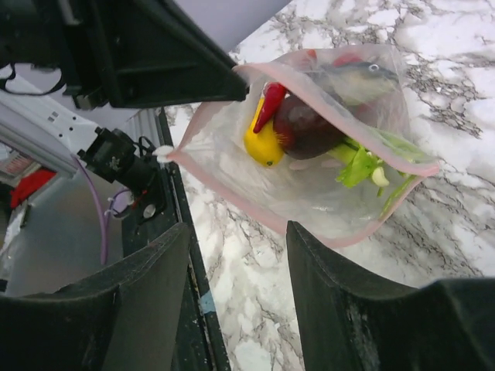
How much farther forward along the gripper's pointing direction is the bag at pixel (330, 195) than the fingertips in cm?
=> 15.7
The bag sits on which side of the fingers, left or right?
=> right
